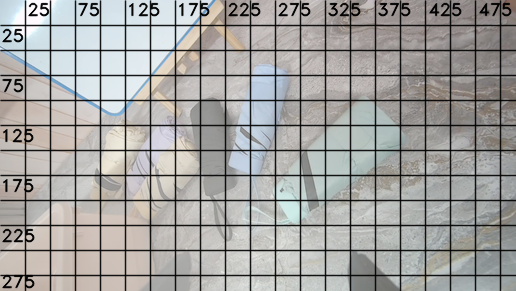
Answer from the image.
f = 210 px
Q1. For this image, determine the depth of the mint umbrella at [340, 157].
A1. about 24.7 centimeters

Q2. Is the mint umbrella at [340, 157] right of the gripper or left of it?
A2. right

